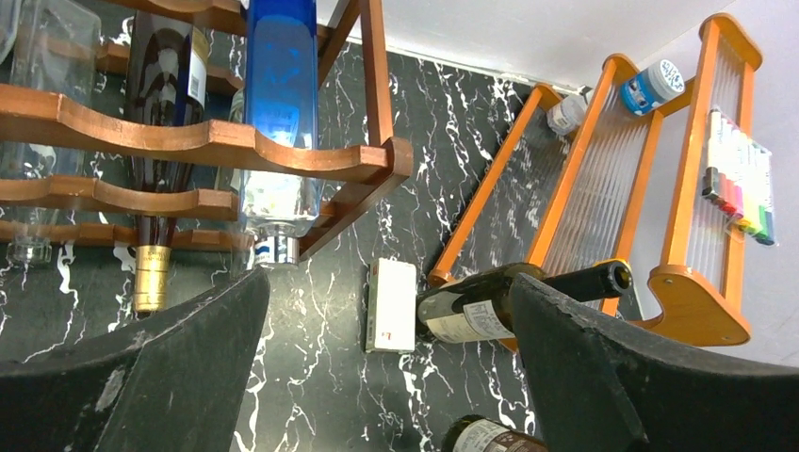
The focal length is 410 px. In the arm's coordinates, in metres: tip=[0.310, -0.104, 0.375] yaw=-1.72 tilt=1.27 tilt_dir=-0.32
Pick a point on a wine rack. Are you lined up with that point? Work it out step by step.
Wine rack: at (42, 120)
Spot straight below the gripper: (235, 346)
Gap right in the image ≈ -0.140 m
Gap up in the image ≈ 0.086 m
Image right, in the arm's axes = (cos(yaw), sin(yaw)) = (cos(-1.72), sin(-1.72)) = (-0.149, -0.989)
Image up, in the arm's axes = (-sin(yaw), cos(yaw)) = (0.989, -0.149)
Move = gap right * image right + gap up * image up = -0.140 * (-0.149, -0.989) + 0.086 * (0.989, -0.149) = (0.106, 0.126) m
Target = tip + move = (0.310, -0.104) + (0.106, 0.126) = (0.416, 0.022) m
Length of the move = sqrt(0.106^2 + 0.126^2) = 0.165 m
Lined up (within 0.02 m)? 0.165 >= 0.02, so no
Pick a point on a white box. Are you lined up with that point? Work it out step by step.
White box: at (392, 275)
Spot straight below the gripper: (235, 346)
Gap right in the image ≈ 0.173 m
Gap up in the image ≈ 0.091 m
Image right, in the arm's axes = (cos(yaw), sin(yaw)) = (cos(-1.72), sin(-1.72)) = (-0.149, -0.989)
Image up, in the arm's axes = (-sin(yaw), cos(yaw)) = (0.989, -0.149)
Move = gap right * image right + gap up * image up = 0.173 * (-0.149, -0.989) + 0.091 * (0.989, -0.149) = (0.064, -0.185) m
Target = tip + move = (0.310, -0.104) + (0.064, -0.185) = (0.374, -0.289) m
Length of the move = sqrt(0.064^2 + (-0.185)^2) = 0.196 m
Lined up (within 0.02 m)? 0.196 >= 0.02, so no
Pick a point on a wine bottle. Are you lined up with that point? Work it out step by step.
Wine bottle: at (165, 91)
Spot straight below the gripper: (235, 346)
Gap right in the image ≈ -0.111 m
Gap up in the image ≈ 0.237 m
Image right, in the arm's axes = (cos(yaw), sin(yaw)) = (cos(-1.72), sin(-1.72)) = (-0.149, -0.989)
Image up, in the arm's axes = (-sin(yaw), cos(yaw)) = (0.989, -0.149)
Move = gap right * image right + gap up * image up = -0.111 * (-0.149, -0.989) + 0.237 * (0.989, -0.149) = (0.251, 0.074) m
Target = tip + move = (0.310, -0.104) + (0.251, 0.074) = (0.561, -0.030) m
Length of the move = sqrt(0.251^2 + 0.074^2) = 0.262 m
Lined up (within 0.02 m)? 0.262 >= 0.02, so no
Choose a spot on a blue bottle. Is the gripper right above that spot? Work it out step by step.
Blue bottle: at (281, 197)
Spot straight below the gripper: (235, 346)
Gap right in the image ≈ -0.007 m (as if seen from straight overhead; perspective puts the point's pixel right of the landing spot)
Gap up in the image ≈ 0.097 m
Image right, in the arm's axes = (cos(yaw), sin(yaw)) = (cos(-1.72), sin(-1.72)) = (-0.149, -0.989)
Image up, in the arm's axes = (-sin(yaw), cos(yaw)) = (0.989, -0.149)
Move = gap right * image right + gap up * image up = -0.007 * (-0.149, -0.989) + 0.097 * (0.989, -0.149) = (0.097, -0.008) m
Target = tip + move = (0.310, -0.104) + (0.097, -0.008) = (0.407, -0.112) m
Length of the move = sqrt(0.097^2 + (-0.008)^2) = 0.097 m
Lined up (within 0.02 m)? 0.097 >= 0.02, so no
